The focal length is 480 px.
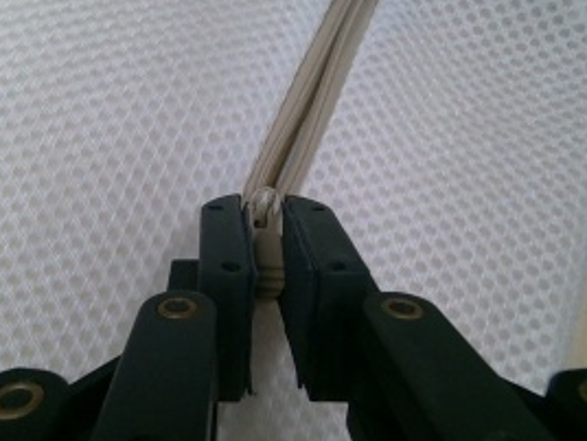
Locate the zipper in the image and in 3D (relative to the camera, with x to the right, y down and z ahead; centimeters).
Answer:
(314, 115), at (0.5, -2.8, 13.1)

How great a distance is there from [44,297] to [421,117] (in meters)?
0.108

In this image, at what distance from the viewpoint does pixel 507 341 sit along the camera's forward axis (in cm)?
12.1

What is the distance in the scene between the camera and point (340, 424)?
107 mm

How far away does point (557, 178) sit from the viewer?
0.142 metres

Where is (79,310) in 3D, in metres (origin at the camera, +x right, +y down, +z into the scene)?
(-0.049, 0.021, 0.103)

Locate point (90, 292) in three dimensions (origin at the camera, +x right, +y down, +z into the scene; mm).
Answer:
(-47, 17, 105)

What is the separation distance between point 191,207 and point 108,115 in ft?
0.110

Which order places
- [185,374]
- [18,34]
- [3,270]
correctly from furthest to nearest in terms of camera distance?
[18,34] > [3,270] > [185,374]

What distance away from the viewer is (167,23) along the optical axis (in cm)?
13.2

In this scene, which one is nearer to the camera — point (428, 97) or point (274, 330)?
point (274, 330)

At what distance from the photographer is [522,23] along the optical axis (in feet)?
0.494

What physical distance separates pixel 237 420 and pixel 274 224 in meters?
0.043

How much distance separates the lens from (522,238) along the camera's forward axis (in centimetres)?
13.3

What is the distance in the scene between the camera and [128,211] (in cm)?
11.2

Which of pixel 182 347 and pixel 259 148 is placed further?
pixel 259 148

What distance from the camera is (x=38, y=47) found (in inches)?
4.81

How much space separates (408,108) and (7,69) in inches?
4.28
